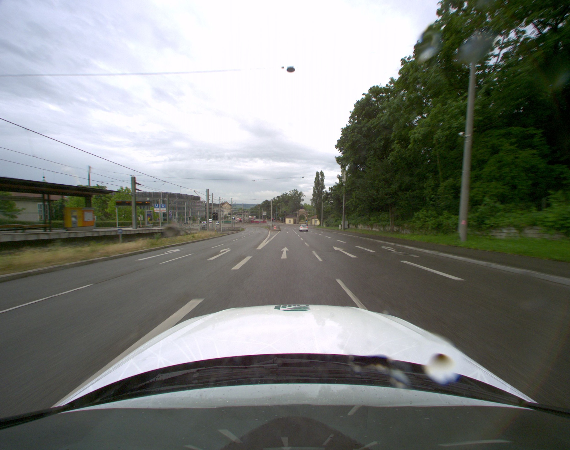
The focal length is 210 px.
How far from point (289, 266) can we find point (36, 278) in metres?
7.62

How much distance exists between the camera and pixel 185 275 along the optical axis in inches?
254

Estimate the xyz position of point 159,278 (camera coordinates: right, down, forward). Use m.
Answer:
(-3.66, 1.55, 6.06)

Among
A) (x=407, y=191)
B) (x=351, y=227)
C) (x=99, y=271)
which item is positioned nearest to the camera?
(x=99, y=271)

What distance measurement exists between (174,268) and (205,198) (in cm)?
2751

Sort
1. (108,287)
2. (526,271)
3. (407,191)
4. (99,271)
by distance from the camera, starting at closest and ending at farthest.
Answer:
(108,287) < (526,271) < (99,271) < (407,191)

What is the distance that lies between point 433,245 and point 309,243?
7.59 meters

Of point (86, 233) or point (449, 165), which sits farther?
point (449, 165)

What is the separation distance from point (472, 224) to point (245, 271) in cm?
1529

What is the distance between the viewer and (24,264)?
741cm

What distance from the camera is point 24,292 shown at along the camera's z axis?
4.99m

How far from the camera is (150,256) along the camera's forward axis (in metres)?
10.6

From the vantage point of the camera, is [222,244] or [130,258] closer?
[130,258]

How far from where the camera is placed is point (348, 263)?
25.5ft

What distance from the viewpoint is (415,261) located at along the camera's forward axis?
7.92 meters

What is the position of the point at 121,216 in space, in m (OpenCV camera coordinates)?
(-40.75, -1.69, 52.06)

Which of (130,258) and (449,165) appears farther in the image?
(449,165)

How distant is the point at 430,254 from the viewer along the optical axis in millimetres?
9634

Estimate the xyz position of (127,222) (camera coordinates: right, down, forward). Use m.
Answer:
(-37.24, -0.24, 49.29)

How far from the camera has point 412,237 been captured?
17.1 meters

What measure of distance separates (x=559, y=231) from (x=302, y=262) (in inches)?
459

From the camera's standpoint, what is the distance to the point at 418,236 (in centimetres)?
1649

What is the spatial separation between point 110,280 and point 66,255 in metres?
4.97
